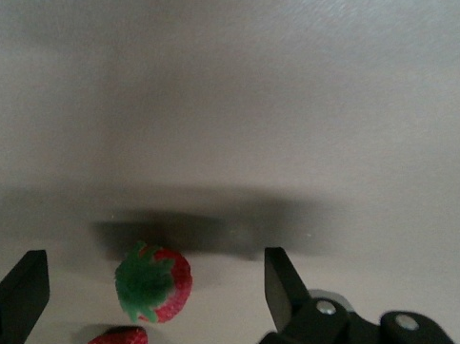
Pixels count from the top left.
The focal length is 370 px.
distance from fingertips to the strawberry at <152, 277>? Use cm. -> 2 cm
